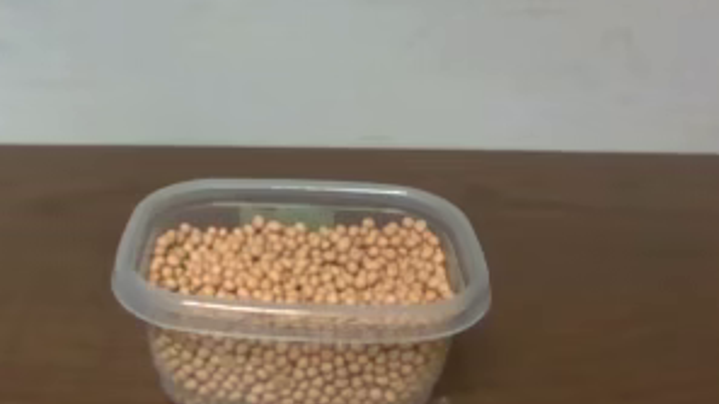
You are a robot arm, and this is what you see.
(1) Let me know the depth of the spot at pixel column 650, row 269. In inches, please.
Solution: 19.7 inches.
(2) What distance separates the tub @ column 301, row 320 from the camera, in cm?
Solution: 30.1 centimetres.
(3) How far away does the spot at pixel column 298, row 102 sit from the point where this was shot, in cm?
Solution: 61.0 centimetres.
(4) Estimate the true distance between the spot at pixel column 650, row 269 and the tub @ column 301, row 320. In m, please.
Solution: 0.279 metres.
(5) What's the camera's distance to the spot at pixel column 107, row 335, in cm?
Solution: 39.3 centimetres.
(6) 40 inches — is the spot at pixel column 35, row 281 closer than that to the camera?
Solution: Yes.
